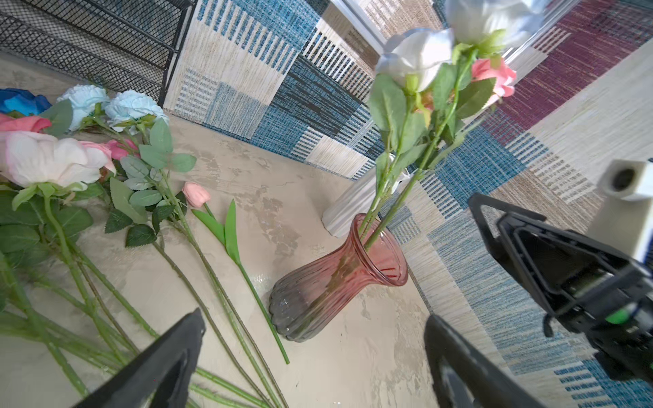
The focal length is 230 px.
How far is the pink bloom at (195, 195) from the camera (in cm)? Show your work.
Physical size ≈ 4.3 cm
Edge pixels: (184, 184), (203, 203)
Apparent size = √((203 - 184)² + (203 - 184)²) = 27 px
Distance = focal length × physical size / apparent size = 230 × 4.3 / 27 = 36.6 cm
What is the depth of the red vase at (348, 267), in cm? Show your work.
Physical size ≈ 22.4 cm
Edge pixels: (270, 313), (396, 240)
Apparent size = √((396 - 270)² + (313 - 240)²) = 146 px
Distance = focal length × physical size / apparent size = 230 × 22.4 / 146 = 35.3 cm
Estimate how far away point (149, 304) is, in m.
0.287
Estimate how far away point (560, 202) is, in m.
0.576
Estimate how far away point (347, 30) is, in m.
0.520
